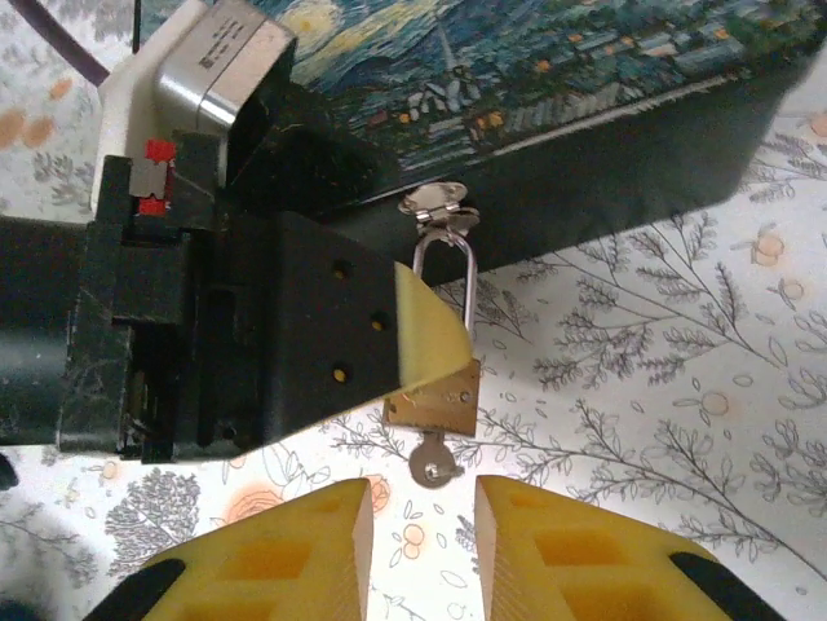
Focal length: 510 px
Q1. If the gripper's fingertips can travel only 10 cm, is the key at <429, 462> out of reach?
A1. no

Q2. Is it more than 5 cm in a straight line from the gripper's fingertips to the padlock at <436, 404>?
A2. yes

